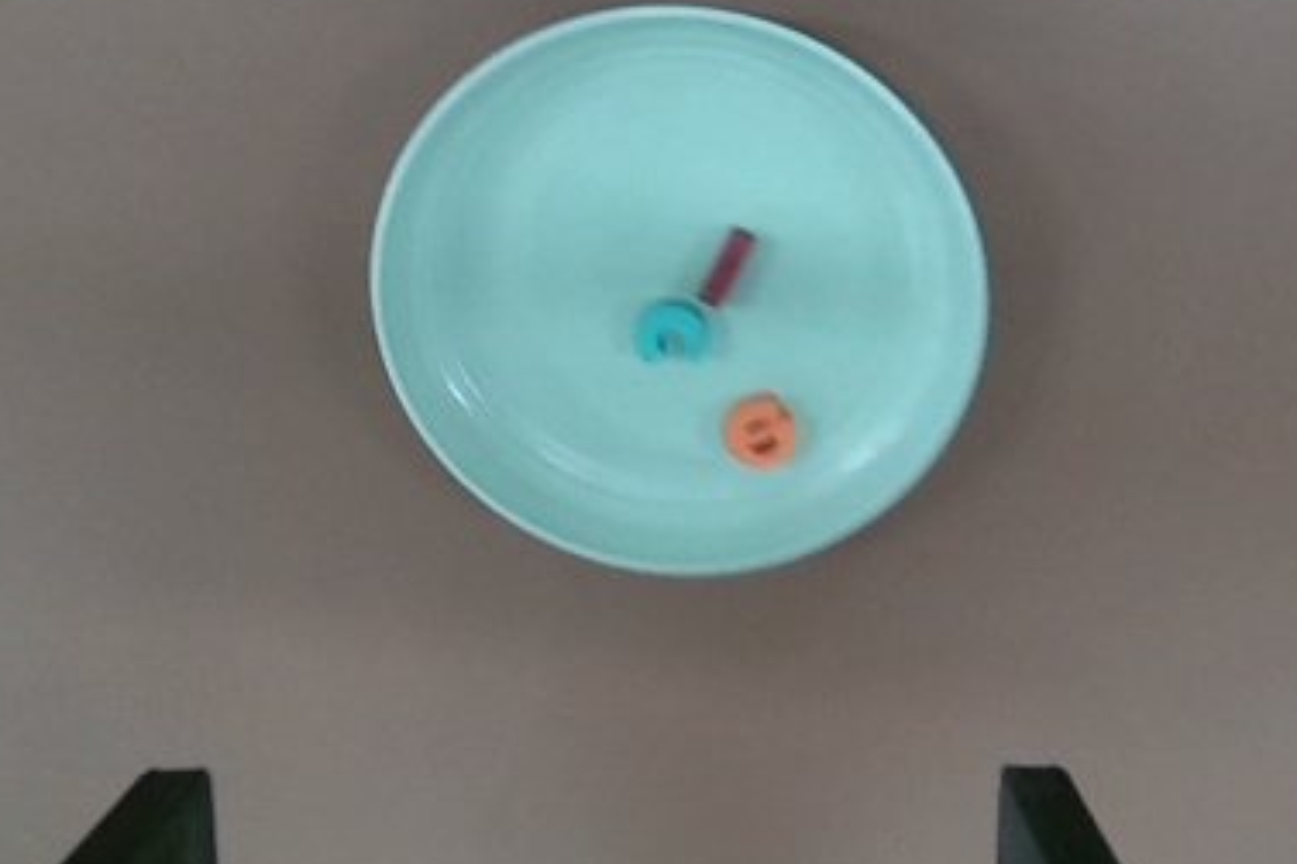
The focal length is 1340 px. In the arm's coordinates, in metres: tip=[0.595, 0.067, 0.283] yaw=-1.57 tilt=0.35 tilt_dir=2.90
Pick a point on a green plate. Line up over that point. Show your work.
Green plate: at (517, 280)
Where the gripper would land: (737, 121)
Offset right in the picture ~ -0.073 m
Offset up in the picture ~ -0.054 m
Picture right, in the arm's axes = (cos(yaw), sin(yaw)) = (cos(-1.57), sin(-1.57)) = (0.001, -1.000)
Picture up, in the arm's axes = (-sin(yaw), cos(yaw)) = (1.000, 0.001)
Move = offset right * picture right + offset up * picture up = -0.073 * (0.001, -1.000) + (-0.054) * (1.000, 0.001) = (-0.054, 0.073) m
Target = tip + move = (0.595, 0.067) + (-0.054, 0.073) = (0.541, 0.140) m
Length of the move = sqrt((-0.054)**2 + 0.073**2) = 0.091 m
Lined up before the move (within 0.02 m)? 0.091 >= 0.02, so no
